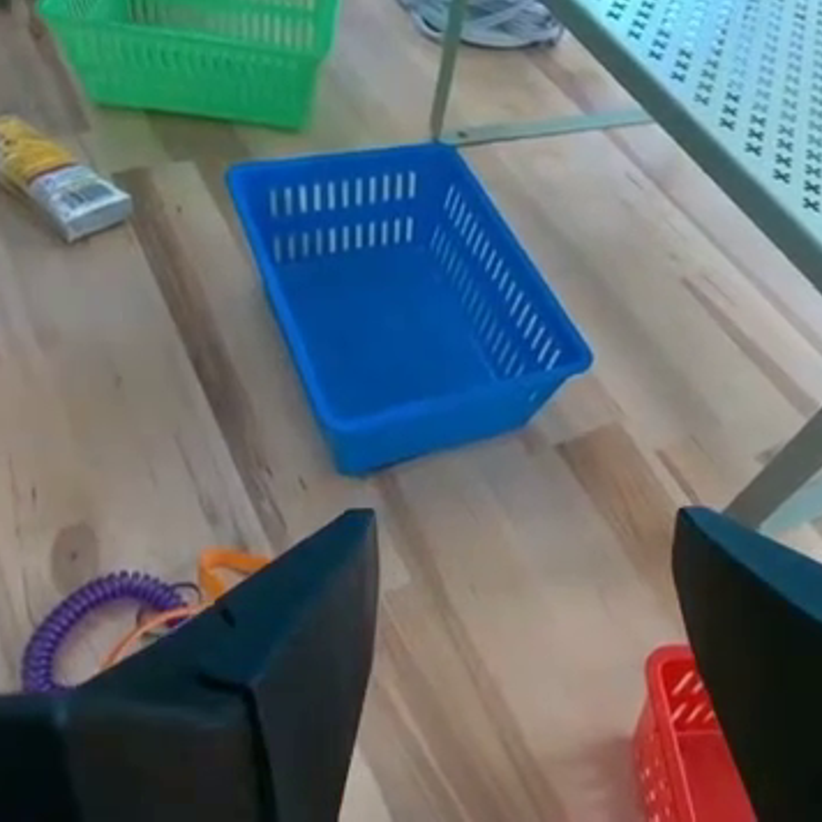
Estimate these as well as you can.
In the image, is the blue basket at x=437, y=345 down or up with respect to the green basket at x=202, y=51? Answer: Down
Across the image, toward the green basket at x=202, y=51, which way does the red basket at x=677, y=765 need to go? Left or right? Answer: Left
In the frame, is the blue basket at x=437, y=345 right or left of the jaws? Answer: Left
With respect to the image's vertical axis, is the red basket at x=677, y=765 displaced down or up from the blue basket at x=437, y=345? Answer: Down
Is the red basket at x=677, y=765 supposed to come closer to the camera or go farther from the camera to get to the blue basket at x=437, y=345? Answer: Farther
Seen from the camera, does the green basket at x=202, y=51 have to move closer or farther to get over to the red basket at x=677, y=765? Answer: Closer
